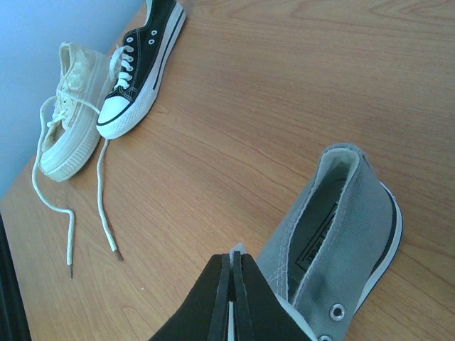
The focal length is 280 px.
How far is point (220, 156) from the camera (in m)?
0.292
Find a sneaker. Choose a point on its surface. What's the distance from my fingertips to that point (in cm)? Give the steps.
Where the fingertips would meet: at (230, 268), depth: about 9.5 cm
Sneaker: at (332, 246), depth: about 14.7 cm
Ahead = object depth - fingertip depth = 14.7 - 9.5 = 5.2 cm
Right of the fingertips: about 5.4 cm
Down from the fingertips: about 0.7 cm
Distance = sqrt(ahead^2 + right^2 + down^2) = sqrt(5.2^2 + 5.4^2 + 0.7^2) = 7.5 cm
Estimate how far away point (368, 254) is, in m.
0.149
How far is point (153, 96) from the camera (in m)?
0.400
